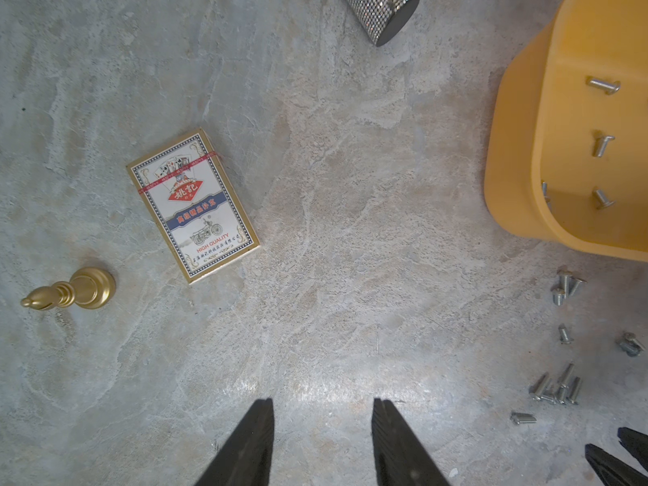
Q: how far up or down should you move the gripper, in its own frame, to line up on the box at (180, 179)? Report lengths in inches. Round it. Positive means down.
A: -2
Q: To aim at the glittery silver tube, where should the TCP go, across and up or down? Report lengths in inches. Round it. Positive means right and down.
A: [1, -5]
Q: Determine the left-right offset of the box from the fingertips. Report lengths in inches. Round it. Positive means right.
A: -4
Q: For this image, determine the depth of the box. Report lengths in inches. Round it.
A: 7
Q: How far must you still advance to be level with the glittery silver tube? Report lengths in inches. Round it.
A: 7
